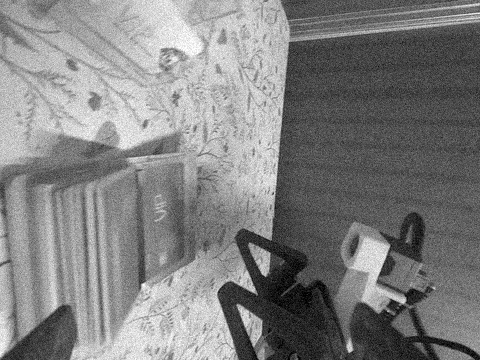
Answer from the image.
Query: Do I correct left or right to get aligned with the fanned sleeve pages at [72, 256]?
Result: left
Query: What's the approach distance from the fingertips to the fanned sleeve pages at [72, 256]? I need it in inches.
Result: 2.0
